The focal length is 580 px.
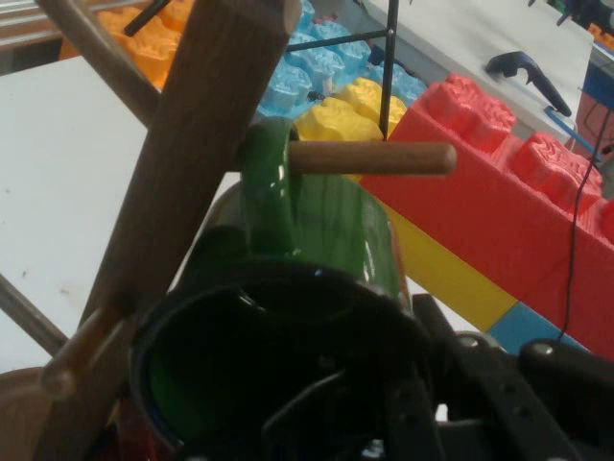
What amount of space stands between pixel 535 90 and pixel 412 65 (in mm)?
312

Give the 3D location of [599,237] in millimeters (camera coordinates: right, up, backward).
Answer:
(384, -11, -774)

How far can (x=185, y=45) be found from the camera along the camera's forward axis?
0.139 meters

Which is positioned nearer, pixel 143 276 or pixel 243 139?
pixel 243 139

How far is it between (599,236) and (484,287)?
0.172 m

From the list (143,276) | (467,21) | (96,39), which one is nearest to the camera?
(96,39)

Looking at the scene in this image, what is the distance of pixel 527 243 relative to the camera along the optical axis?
2.651 ft

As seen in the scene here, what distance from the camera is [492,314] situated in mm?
883

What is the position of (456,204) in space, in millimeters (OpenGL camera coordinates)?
(211, 36, -828)

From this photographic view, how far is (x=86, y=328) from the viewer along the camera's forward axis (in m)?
0.169

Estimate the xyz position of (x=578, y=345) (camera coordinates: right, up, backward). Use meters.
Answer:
(0.387, -0.166, -0.838)

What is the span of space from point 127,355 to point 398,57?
1172mm

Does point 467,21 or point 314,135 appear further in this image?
point 467,21

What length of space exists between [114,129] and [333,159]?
0.476 metres

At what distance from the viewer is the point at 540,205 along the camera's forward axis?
78.0cm

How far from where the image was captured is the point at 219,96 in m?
0.145

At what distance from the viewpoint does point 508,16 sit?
71.65 inches

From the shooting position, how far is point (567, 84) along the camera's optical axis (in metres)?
1.562

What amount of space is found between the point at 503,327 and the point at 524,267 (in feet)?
0.366

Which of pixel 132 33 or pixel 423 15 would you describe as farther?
pixel 423 15

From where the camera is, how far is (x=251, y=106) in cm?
14.9

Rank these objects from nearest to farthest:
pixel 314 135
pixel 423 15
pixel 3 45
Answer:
pixel 3 45 < pixel 314 135 < pixel 423 15

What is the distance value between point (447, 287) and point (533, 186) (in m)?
0.203
